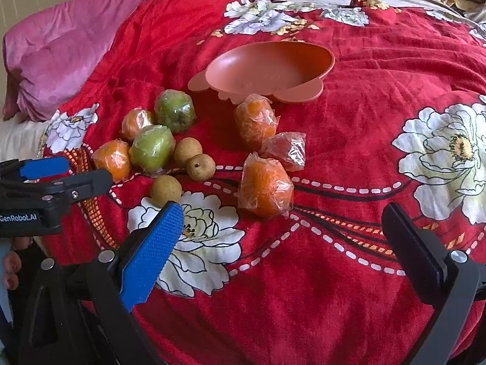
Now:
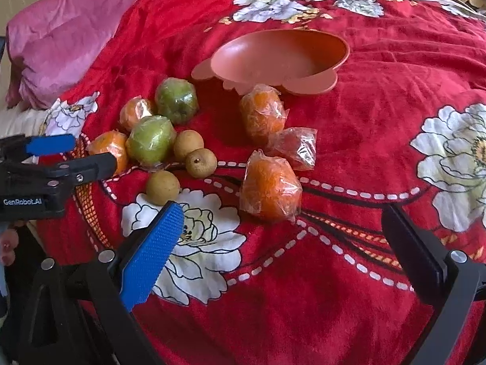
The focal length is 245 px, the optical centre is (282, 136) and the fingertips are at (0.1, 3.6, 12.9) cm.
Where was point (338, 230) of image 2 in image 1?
[328, 222]
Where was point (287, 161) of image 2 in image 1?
[279, 162]
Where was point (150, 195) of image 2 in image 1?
[155, 198]
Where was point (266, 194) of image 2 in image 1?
[262, 191]
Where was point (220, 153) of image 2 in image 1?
[218, 158]
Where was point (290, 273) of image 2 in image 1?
[286, 262]
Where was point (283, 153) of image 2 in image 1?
[276, 156]
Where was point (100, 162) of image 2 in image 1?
[96, 178]
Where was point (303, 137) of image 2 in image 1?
[293, 141]
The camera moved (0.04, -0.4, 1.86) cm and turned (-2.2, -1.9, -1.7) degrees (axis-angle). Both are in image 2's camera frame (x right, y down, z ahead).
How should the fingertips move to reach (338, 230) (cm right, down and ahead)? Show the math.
In image 1: (328, 222)
Lens distortion: too large to triangulate
Depth ≈ 13.3 cm
Right of the camera ≈ 3.3 cm
Down from the camera ≈ 5.5 cm
Offset = (right, down, depth) - fingertips = (3.3, 5.5, 13.3) - (0.1, 3.6, 12.9) = (3.2, 1.9, 0.4) cm
Between the fingers? no
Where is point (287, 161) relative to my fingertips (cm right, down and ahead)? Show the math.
In image 1: (279, 162)
Lens distortion: small
Corrected for the turn = (279, 162) rotated by (2.2, 1.9, 1.7) degrees = (286, 153)
Disparity in y = 153 - 161 = -8 px, too small to triangulate
Depth ≈ 15.3 cm
Right of the camera = (x - centre x) · depth / focal length = (287 - 282) · 15.3 / 245 = 0.3 cm
Down from the camera = (y - centre y) · depth / focal length = (161 - 136) · 15.3 / 245 = 1.6 cm
Offset = (right, down, depth) - fingertips = (0.3, 1.6, 15.3) - (0.1, 3.6, 12.9) = (0.2, -2.0, 2.4) cm
Between the fingers? no
